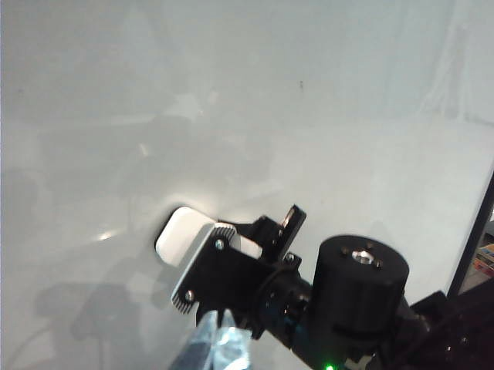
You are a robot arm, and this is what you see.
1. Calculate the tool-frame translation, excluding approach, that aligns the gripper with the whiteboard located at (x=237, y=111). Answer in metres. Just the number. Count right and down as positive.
-0.010, 0.029
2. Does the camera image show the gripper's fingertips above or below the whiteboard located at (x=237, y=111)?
below
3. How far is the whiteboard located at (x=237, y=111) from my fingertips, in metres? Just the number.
0.292
